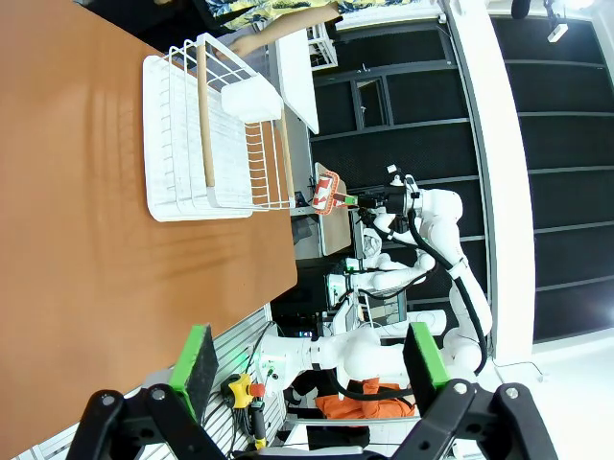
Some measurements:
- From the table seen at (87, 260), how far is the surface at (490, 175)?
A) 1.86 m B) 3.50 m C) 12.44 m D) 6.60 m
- B) 3.50 m
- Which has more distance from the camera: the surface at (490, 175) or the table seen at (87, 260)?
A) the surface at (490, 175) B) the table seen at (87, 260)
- A) the surface at (490, 175)
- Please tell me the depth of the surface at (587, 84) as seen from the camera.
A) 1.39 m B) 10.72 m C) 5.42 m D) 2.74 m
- D) 2.74 m
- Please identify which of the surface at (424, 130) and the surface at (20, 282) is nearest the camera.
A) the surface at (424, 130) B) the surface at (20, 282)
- B) the surface at (20, 282)
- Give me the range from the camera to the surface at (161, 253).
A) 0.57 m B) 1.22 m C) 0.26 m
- A) 0.57 m
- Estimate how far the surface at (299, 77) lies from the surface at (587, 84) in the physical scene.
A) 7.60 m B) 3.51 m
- B) 3.51 m
